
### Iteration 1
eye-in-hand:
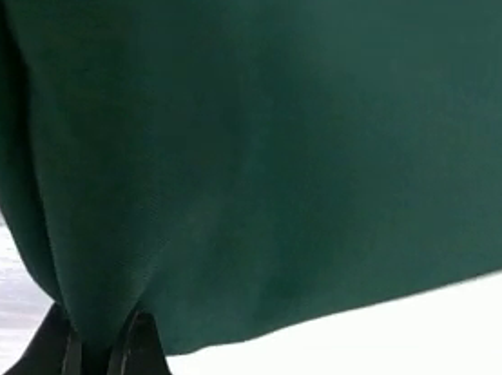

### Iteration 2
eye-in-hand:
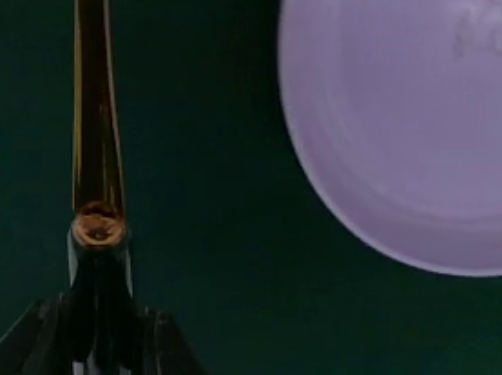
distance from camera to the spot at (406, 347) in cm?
Approx. 33.2 centimeters
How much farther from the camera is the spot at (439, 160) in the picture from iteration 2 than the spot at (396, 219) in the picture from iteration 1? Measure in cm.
8.5 centimeters
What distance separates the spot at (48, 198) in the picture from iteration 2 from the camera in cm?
Approx. 25.9 centimeters
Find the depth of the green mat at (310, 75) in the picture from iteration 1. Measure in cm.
Approx. 17.4 centimeters
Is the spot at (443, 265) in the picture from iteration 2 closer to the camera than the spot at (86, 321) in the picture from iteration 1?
No
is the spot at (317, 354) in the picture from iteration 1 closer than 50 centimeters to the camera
Yes
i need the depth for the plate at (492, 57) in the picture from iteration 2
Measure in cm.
Approx. 29.0 centimeters
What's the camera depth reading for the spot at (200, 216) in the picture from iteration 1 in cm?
Approx. 17.3 centimeters
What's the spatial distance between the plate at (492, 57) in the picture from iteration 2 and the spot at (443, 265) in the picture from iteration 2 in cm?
Approx. 8.1 centimeters
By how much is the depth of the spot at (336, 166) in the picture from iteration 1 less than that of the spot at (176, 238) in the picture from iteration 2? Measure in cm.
8.7 centimeters
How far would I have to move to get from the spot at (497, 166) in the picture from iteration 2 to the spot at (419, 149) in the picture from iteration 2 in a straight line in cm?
Approx. 3.7 centimeters
